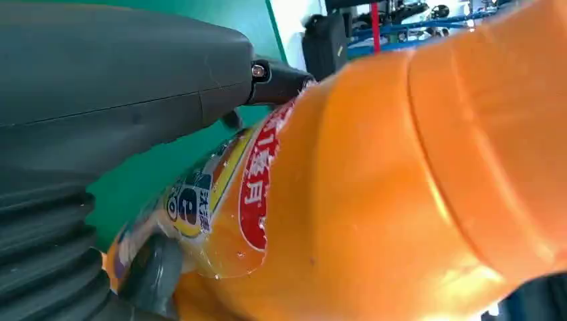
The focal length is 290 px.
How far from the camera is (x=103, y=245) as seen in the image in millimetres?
330

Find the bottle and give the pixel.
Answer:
(375, 201)
